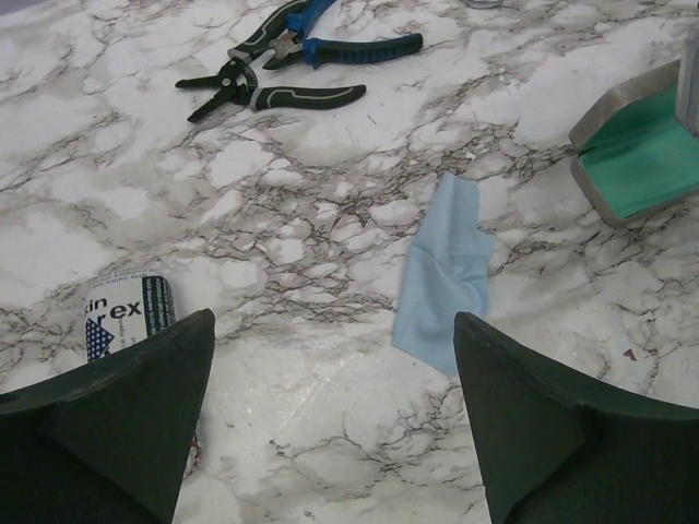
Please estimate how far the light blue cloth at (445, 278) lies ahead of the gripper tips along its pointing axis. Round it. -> 11 cm.
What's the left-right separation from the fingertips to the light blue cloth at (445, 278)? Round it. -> Something like 7 cm right.
